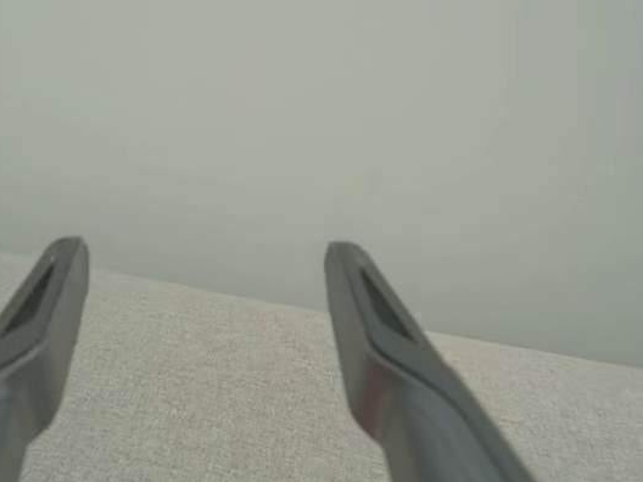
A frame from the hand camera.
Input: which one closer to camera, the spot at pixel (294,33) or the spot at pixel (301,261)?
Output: the spot at pixel (294,33)
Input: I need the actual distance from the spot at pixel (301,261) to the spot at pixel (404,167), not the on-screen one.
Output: 0.156 meters
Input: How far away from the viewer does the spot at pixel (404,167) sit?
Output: 0.636 meters
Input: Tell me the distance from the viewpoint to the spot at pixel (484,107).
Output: 0.604 meters
